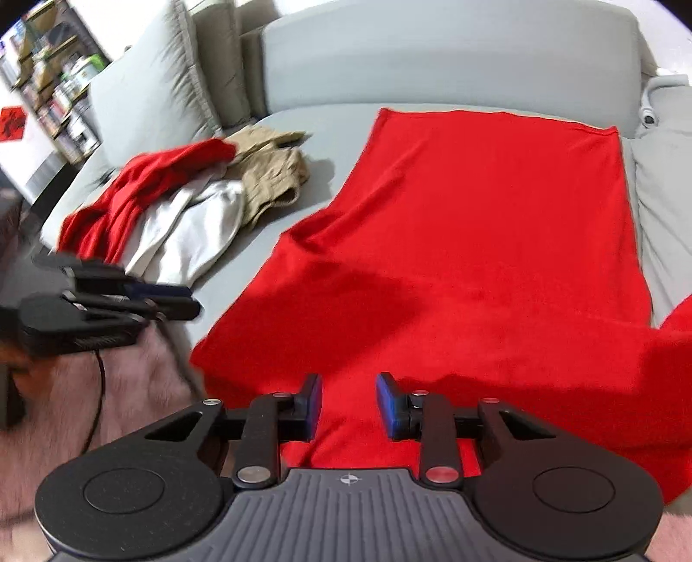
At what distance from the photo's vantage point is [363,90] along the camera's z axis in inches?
23.31

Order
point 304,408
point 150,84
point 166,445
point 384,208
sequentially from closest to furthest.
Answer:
point 166,445
point 304,408
point 384,208
point 150,84

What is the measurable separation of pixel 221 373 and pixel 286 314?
0.077 meters

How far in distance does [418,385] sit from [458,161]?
30.3 cm

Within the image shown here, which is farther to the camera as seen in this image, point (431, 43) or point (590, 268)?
point (431, 43)

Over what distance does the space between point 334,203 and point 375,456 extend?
0.937 feet

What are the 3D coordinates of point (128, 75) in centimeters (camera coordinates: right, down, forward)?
(-63.5, -66.1, 57.4)

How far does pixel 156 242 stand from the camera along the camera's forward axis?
32.8cm

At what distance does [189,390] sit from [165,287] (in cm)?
9.5

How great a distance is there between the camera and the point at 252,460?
61mm

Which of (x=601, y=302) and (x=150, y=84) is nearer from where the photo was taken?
(x=601, y=302)

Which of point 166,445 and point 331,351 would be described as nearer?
point 166,445

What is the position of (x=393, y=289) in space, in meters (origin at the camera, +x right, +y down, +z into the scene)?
(0.037, -0.012, 0.259)

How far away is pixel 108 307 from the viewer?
174mm

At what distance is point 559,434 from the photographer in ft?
0.207

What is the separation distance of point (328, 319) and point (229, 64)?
81.6 centimetres

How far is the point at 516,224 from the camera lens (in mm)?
282

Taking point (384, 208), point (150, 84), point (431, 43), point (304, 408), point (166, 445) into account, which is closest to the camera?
point (166, 445)

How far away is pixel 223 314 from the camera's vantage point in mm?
288

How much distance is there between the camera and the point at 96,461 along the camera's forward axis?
0.156 ft

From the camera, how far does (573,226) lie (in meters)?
0.261

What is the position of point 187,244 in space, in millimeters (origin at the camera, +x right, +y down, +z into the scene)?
(-187, -71, 334)

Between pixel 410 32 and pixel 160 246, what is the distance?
23.51 inches
